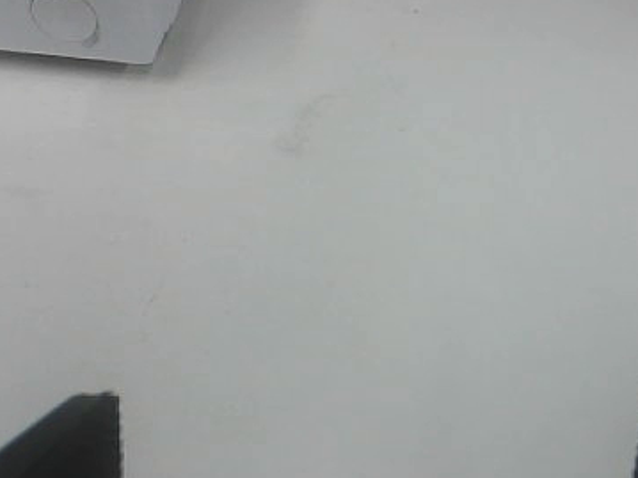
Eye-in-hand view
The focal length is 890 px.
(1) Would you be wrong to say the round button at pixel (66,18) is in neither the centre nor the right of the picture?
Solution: No
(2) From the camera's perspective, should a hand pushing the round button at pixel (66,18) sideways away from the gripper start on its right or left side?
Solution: Right
